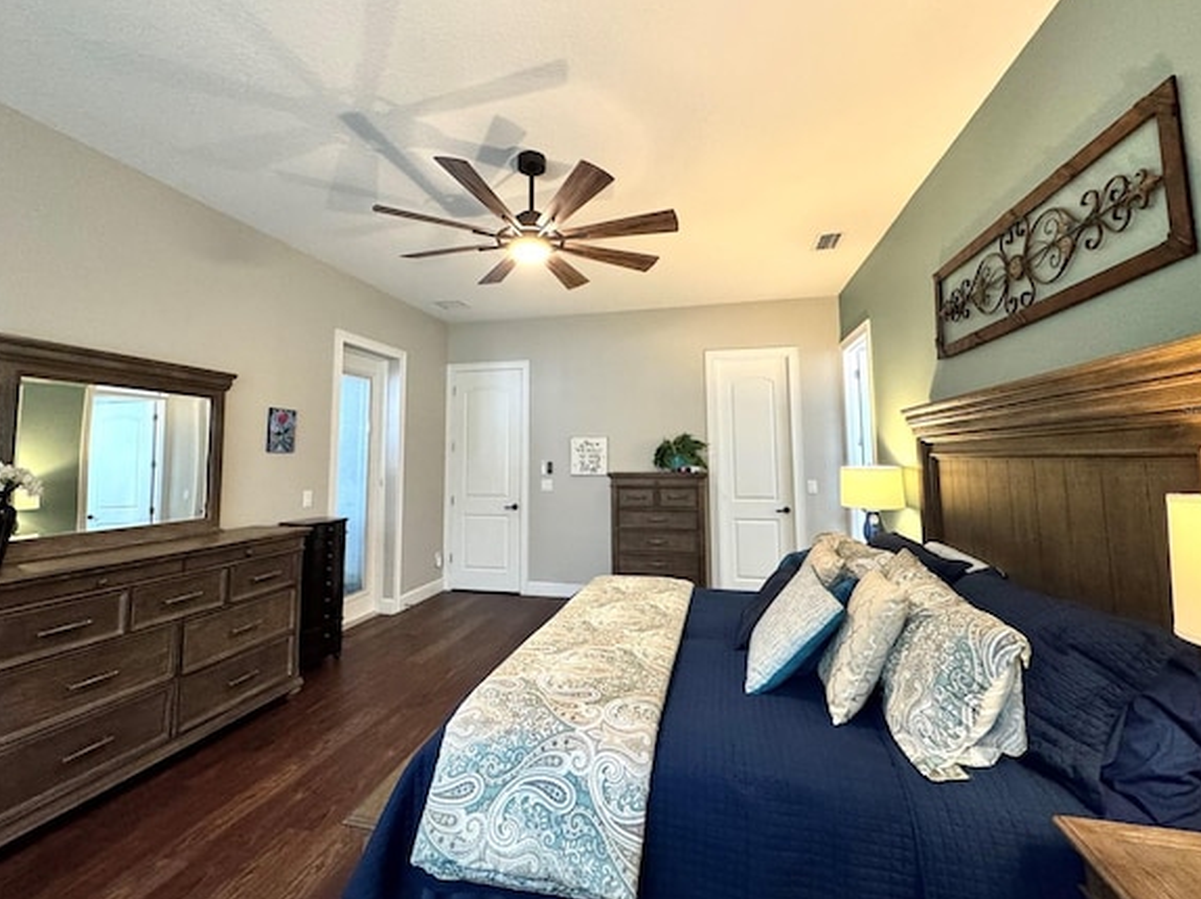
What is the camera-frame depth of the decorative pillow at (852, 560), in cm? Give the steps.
Opposite edges: (812, 545), (880, 571)
Real span across the line of sight ≈ 28.3 cm
Apparent span = √((880 - 812)² + (571 - 545)²) = 73 px
Focal length ≈ 550 px
Distance = focal length × real span / apparent span = 550 × 28.3 / 73 = 213.2 cm
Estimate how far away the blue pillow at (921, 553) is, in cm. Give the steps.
Opposite edges: (873, 538), (964, 576)
Real span across the line of sight ≈ 36.6 cm
Apparent span = √((964 - 873)² + (576 - 538)²) = 99 px
Distance = focal length × real span / apparent span = 550 × 36.6 / 99 = 203.3 cm
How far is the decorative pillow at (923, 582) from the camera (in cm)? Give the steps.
Opposite edges: (890, 557), (944, 609)
Real span across the line of sight ≈ 22.6 cm
Apparent span = √((944 - 890)² + (609 - 557)²) = 75 px
Distance = focal length × real span / apparent span = 550 × 22.6 / 75 = 165.7 cm
